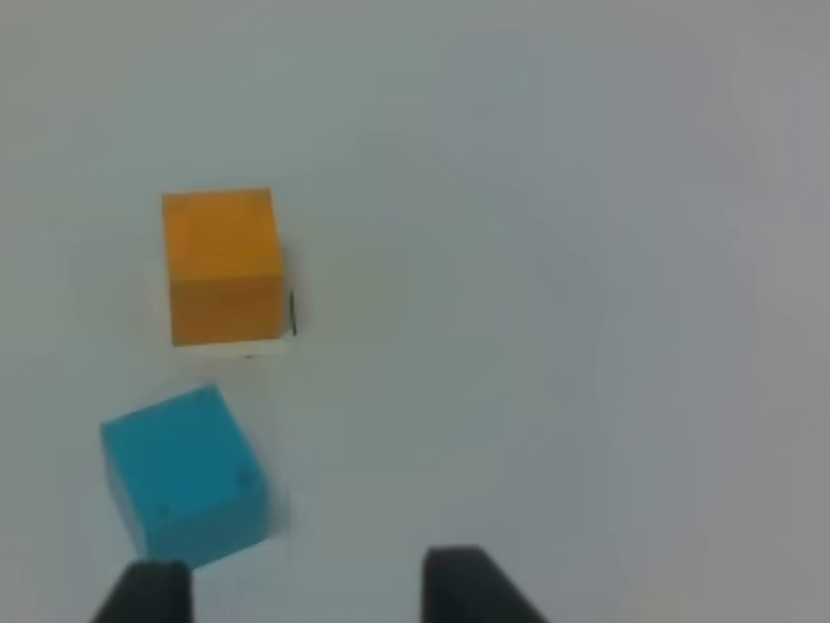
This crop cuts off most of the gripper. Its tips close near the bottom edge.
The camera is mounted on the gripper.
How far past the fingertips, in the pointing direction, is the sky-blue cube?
Roughly 9 inches
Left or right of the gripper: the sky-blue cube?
Left
